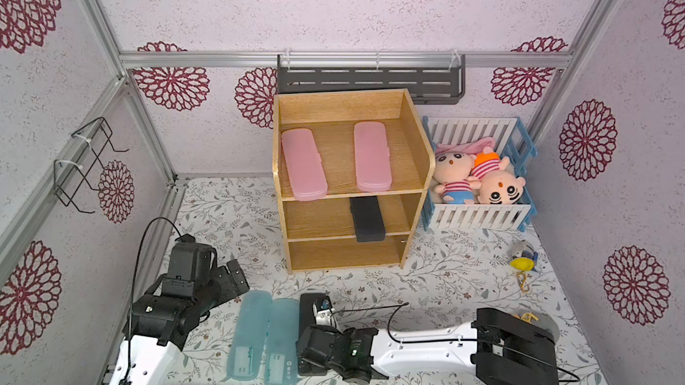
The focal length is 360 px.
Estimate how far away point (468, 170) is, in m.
1.065
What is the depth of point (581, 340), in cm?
88.1
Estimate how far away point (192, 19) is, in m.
0.888
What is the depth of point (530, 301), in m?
0.946
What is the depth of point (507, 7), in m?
0.874
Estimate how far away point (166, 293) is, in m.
0.549
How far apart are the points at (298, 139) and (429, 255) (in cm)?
50.6
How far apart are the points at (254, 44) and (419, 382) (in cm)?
92.2
